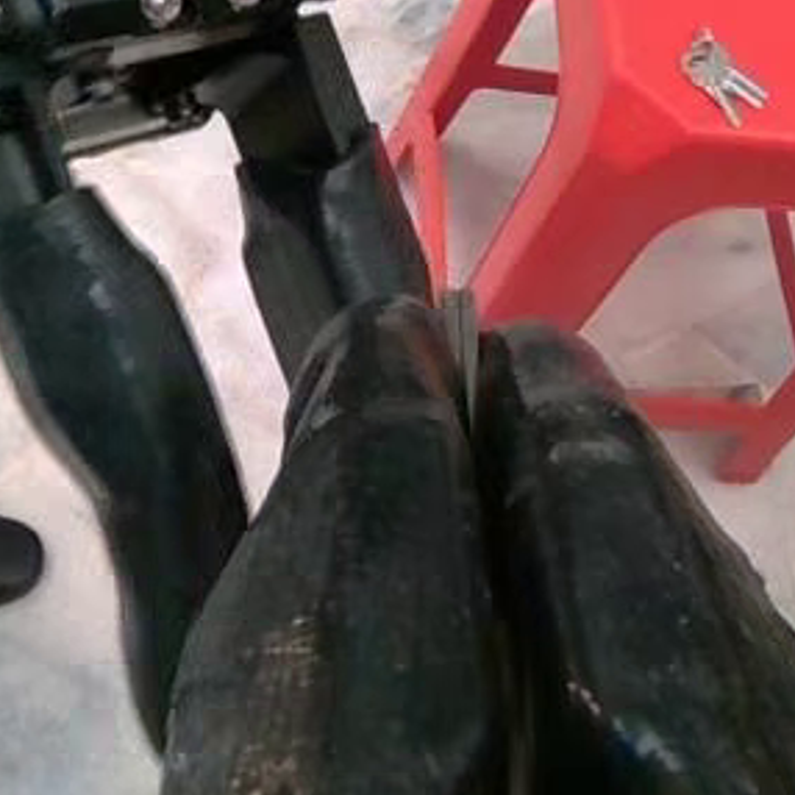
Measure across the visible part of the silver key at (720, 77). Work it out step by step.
Real size ≈ 4.3 cm
Endpoints: (691, 46), (746, 104)
Apparent size = √((746 - 691)² + (104 - 46)²) = 80 px
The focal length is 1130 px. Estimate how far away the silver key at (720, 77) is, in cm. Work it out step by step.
Depth = focal length · real size / apparent size = 1130 · 4.3 / 80 = 60.7 cm
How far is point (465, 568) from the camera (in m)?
0.06
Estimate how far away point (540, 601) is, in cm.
6.2
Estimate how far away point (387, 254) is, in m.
0.16
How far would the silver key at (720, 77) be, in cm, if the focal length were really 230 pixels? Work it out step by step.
Depth = focal length · real size / apparent size = 230 · 4.3 / 80 = 12.4 cm
